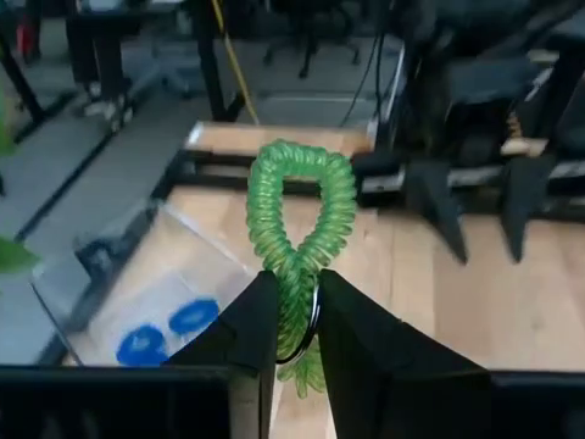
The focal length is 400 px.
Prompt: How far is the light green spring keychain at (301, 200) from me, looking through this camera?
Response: The depth is 570 millimetres.

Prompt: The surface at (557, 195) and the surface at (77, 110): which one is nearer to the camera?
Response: Going with the surface at (557, 195).

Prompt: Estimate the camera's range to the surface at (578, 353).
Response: Approximately 396 millimetres.

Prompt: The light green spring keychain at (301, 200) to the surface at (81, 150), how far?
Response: 2227 millimetres or so.

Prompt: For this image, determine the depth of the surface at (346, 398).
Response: It's about 77 millimetres away.

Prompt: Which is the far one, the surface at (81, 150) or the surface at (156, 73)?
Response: That's the surface at (156, 73).

